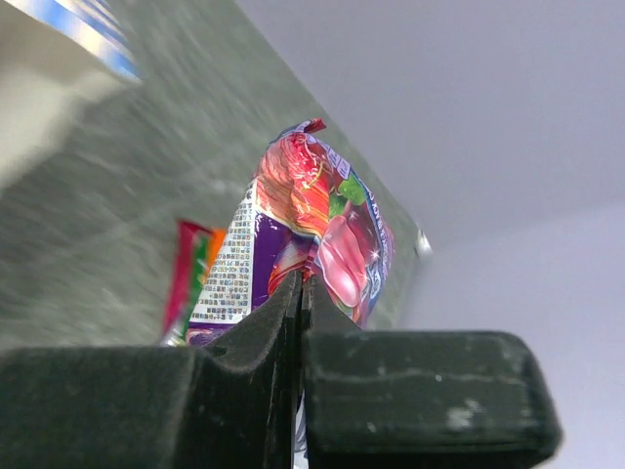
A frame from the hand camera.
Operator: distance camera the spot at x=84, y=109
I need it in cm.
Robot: 39.3cm
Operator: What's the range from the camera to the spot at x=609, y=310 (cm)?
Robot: 48.2cm
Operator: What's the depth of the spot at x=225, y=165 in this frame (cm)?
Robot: 49.7cm
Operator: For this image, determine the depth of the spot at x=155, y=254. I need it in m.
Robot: 0.406m
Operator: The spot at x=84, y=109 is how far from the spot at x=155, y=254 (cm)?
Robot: 16.6cm
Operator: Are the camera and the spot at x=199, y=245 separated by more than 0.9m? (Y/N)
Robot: N
